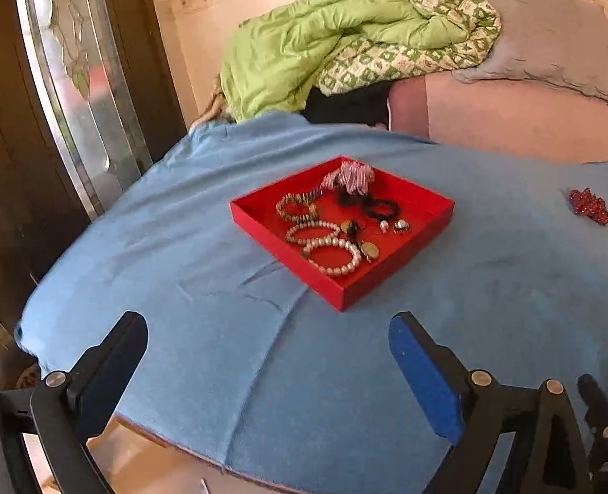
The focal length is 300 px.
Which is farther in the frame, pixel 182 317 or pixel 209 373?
pixel 182 317

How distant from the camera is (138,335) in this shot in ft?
0.308

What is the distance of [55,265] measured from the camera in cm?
40.7

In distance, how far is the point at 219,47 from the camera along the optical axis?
0.966m

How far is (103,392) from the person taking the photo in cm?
6.5

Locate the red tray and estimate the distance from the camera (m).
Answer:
(284, 247), 0.343 m

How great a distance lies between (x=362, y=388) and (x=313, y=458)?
0.243 ft

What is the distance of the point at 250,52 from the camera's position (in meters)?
0.717

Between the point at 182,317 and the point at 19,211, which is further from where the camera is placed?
the point at 19,211

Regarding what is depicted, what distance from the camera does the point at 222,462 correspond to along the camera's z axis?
0.190 meters

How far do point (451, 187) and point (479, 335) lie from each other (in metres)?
0.310

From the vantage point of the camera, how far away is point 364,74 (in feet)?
2.192

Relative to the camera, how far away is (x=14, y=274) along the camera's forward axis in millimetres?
539

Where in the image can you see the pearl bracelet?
[332, 257]

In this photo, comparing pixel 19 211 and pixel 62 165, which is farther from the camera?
pixel 62 165

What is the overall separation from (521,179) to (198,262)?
2.052 ft

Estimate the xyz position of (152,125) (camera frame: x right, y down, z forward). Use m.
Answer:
(-0.586, -0.474, 0.990)

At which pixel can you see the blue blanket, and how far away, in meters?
(184, 245), 0.407 meters

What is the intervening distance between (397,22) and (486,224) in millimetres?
591

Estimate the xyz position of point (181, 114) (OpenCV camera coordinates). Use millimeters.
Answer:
(-516, -566, 1113)
